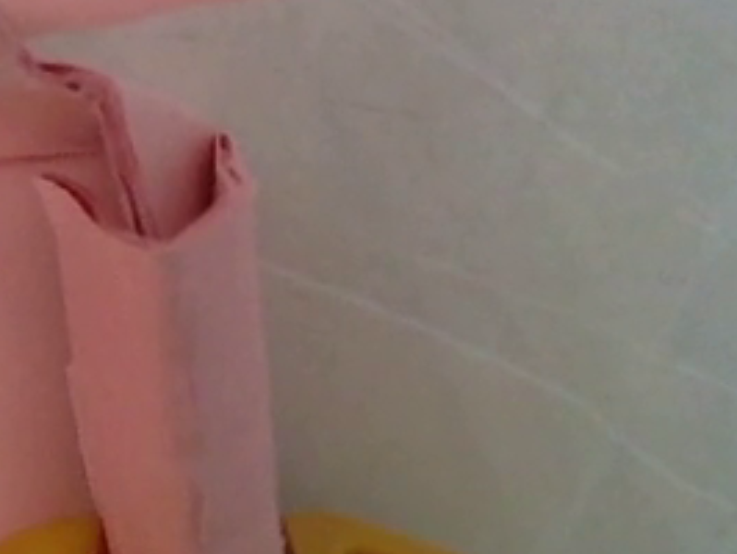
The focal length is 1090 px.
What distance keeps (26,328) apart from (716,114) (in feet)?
0.20

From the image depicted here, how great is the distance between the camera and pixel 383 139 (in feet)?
0.30

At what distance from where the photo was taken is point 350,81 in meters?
0.09

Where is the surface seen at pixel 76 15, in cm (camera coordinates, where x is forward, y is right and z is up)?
(8.6, -2.4, 2.2)

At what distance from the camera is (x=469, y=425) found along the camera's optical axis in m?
0.10

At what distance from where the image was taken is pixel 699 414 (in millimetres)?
97

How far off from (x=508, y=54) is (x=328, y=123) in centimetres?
1.5

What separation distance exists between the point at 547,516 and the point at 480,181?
1.15 inches

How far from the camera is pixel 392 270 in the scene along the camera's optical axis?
9.3 cm

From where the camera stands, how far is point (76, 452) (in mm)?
95

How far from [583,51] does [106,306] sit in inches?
1.70

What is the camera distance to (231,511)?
2.81 inches

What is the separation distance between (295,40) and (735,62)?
0.113ft

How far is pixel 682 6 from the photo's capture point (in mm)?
89

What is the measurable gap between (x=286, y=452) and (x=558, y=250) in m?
0.03

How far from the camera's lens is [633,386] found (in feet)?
0.31

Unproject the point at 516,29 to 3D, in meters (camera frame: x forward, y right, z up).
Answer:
(0.089, 0.012, 0.020)

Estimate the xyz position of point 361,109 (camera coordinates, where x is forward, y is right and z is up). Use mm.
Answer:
(90, -1, 14)
